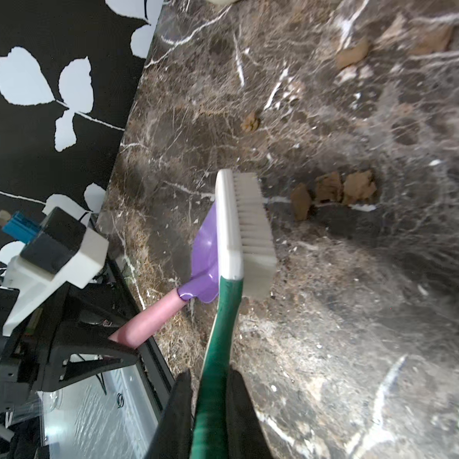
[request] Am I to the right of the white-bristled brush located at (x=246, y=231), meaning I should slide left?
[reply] nope
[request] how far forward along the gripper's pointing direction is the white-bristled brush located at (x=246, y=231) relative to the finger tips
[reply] 0.062 m
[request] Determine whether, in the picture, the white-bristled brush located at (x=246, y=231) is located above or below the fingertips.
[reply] above
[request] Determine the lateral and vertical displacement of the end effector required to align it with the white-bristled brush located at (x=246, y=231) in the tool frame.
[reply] right: 0.021 m, up: 0.028 m
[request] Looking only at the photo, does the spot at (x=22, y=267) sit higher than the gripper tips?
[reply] yep
